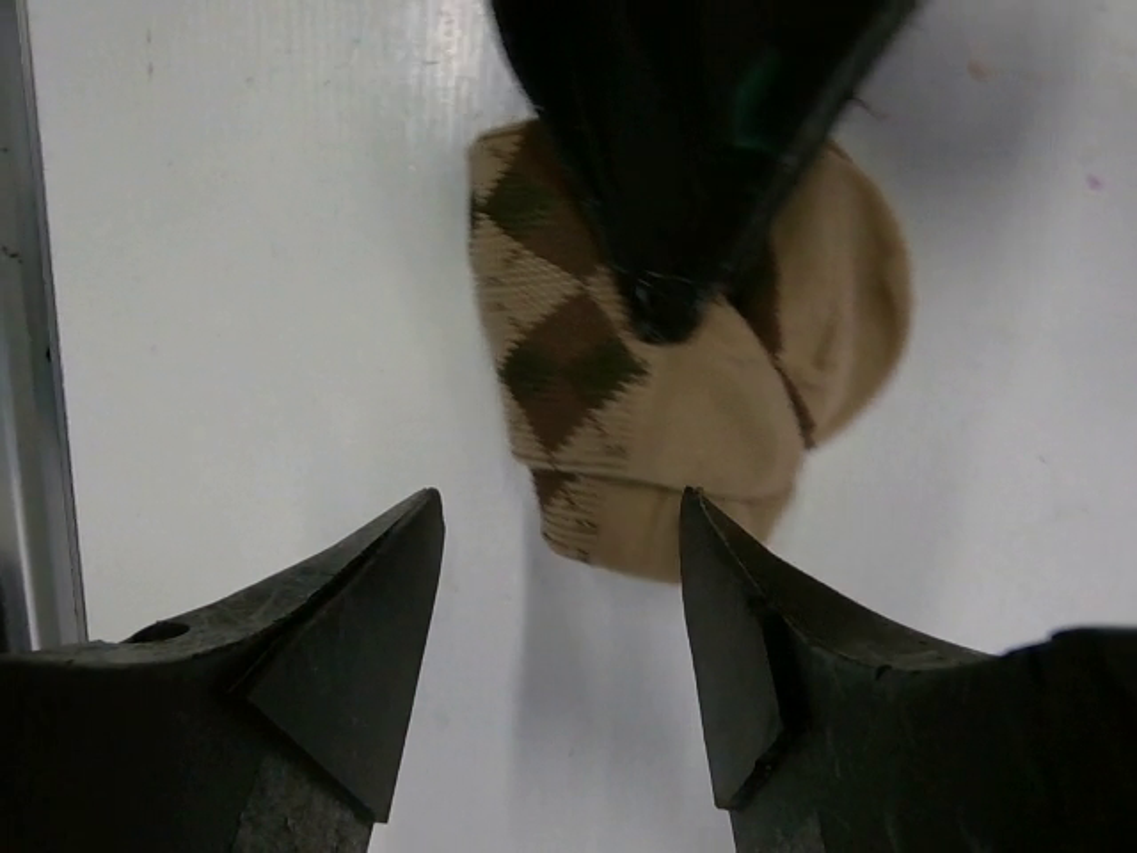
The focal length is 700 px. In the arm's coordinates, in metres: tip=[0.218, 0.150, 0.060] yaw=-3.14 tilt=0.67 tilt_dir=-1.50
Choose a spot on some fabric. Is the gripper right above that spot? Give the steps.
Fabric: pixel (622, 422)
Going straight down, the gripper lands at: (562, 496)
Offset right in the picture ≈ 0.013 m
Offset up in the picture ≈ 0.017 m
Picture right, in the arm's axes = (cos(yaw), sin(yaw)) = (cos(-3.14), sin(-3.14)) = (-1.000, -0.002)
Picture up, in the arm's axes = (-sin(yaw), cos(yaw)) = (0.002, -1.000)
Move = offset right * picture right + offset up * picture up = 0.013 * (-1.000, -0.002) + 0.017 * (0.002, -1.000) = (-0.013, -0.017) m
New position = tip + move = (0.218, 0.150) + (-0.013, -0.017) = (0.205, 0.133) m
Distance to move = sqrt((-0.013)^2 + (-0.017)^2) = 0.021 m
Lined up (within 0.02 m)? 0.021 >= 0.02, so no
